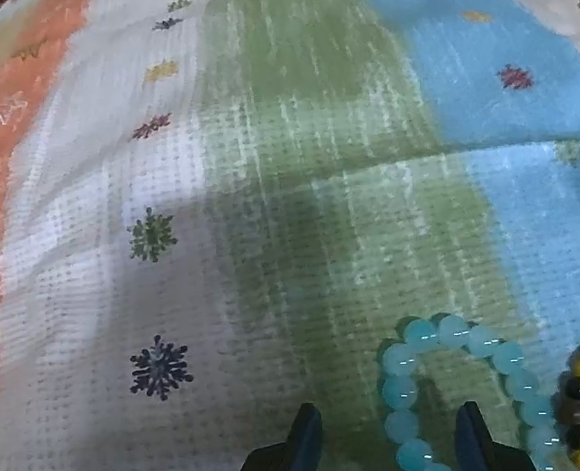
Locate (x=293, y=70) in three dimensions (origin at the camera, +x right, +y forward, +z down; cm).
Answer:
(-0.2, 20.5, -8.7)

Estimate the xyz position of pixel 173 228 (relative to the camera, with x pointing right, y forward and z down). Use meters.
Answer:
(-0.047, 0.163, -0.004)

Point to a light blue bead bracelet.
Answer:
[451,402]

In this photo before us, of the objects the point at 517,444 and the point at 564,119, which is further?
the point at 564,119

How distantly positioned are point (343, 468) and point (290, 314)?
5.5cm

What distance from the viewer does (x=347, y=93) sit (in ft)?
0.629

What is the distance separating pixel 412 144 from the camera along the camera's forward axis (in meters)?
0.173

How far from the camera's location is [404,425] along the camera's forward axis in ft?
0.385

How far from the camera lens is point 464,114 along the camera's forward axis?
18.1cm

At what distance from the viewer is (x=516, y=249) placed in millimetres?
145

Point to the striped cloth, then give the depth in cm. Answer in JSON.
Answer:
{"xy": [280, 141], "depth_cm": 17.9}

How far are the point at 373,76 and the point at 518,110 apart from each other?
0.076 meters

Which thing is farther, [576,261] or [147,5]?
[147,5]

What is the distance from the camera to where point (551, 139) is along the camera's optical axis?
17.0 cm

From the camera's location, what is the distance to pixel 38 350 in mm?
142

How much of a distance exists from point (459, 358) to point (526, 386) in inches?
1.06

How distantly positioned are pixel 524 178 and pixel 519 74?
3.15 inches

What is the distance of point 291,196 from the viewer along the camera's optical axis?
165 millimetres
